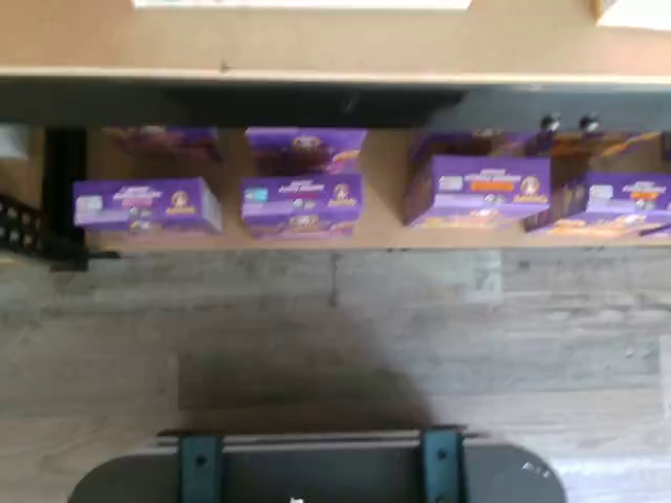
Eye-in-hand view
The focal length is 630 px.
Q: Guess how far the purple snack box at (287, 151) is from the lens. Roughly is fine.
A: Approximately 804 mm.
